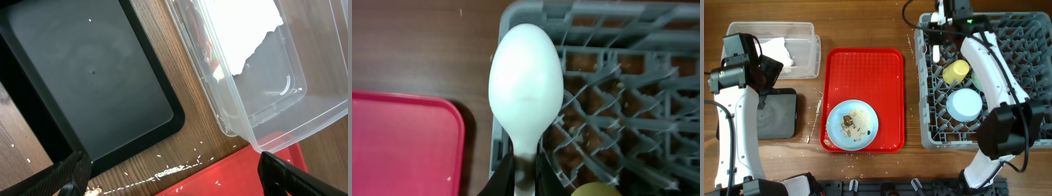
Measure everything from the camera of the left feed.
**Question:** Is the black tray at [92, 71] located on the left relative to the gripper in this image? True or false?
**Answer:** True.

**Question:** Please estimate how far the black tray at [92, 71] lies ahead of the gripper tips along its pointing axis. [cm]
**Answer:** Approximately 18.8 cm.

